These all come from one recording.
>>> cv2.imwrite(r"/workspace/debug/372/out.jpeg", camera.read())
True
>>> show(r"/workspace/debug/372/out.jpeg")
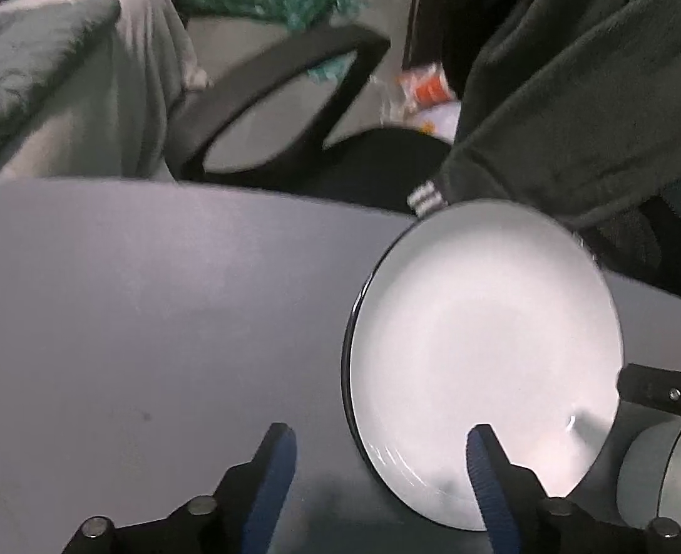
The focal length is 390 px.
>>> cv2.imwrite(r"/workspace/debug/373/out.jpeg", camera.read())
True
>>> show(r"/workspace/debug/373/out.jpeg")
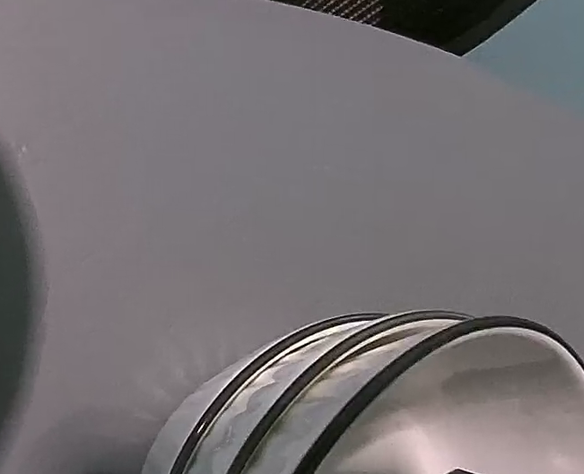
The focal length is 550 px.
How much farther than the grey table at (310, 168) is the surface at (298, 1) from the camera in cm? 17.2
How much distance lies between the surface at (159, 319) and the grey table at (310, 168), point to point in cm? 7.4
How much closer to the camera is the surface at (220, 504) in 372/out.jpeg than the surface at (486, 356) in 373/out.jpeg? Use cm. 4.5
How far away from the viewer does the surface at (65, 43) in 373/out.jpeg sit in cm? 15.5
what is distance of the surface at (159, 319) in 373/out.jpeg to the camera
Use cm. 15.2
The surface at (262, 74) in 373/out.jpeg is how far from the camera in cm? 18.8
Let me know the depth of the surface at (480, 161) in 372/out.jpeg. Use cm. 46.1
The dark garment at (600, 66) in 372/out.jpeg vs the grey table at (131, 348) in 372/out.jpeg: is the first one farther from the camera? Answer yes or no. Yes
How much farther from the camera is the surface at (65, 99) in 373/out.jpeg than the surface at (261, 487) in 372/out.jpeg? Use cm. 7.0
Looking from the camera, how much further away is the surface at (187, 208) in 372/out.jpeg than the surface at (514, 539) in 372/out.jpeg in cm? 15.2
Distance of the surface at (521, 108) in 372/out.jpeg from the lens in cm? 37.6
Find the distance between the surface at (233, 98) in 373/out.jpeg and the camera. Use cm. 18.0
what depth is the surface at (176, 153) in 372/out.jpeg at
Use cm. 29.9
